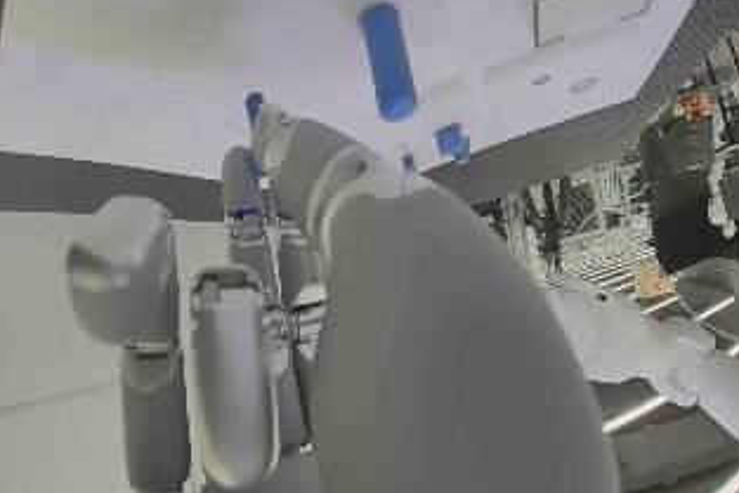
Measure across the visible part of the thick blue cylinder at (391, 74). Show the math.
True size ≈ 4.3 cm
Edge pixels: (376, 6), (401, 119)
Apparent size = √((401 − 376)² + (119 − 6)²) = 116 px
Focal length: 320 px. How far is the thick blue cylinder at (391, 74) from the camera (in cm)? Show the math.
Distance = focal length × true size ÷ apparent size = 320 × 4.3 ÷ 116 = 11.9 cm
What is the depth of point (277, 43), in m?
0.135
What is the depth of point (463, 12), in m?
0.137
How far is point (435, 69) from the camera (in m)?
0.183
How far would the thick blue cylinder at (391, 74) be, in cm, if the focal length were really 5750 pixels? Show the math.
Distance = focal length × true size ÷ apparent size = 5750 × 4.3 ÷ 116 = 213.1 cm
